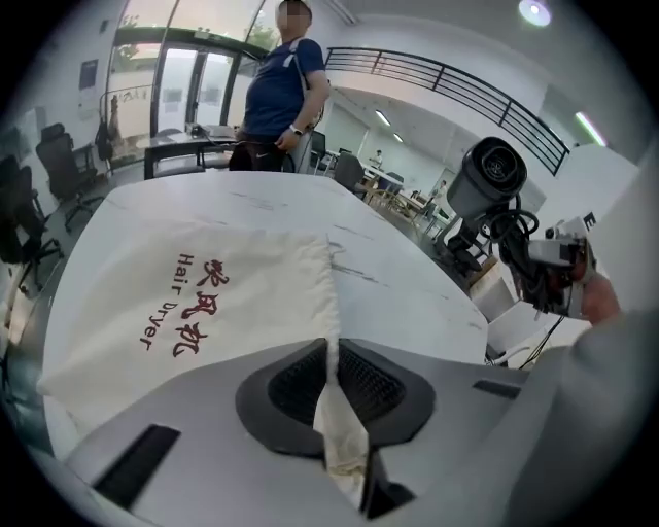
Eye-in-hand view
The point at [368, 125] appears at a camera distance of 4.08 m.
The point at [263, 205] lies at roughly 0.29 m from the camera.
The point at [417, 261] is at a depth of 0.34 m.
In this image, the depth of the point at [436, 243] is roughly 2.77 m.
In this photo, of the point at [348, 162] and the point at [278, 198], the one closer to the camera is the point at [278, 198].
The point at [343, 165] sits 1.83 m from the camera.
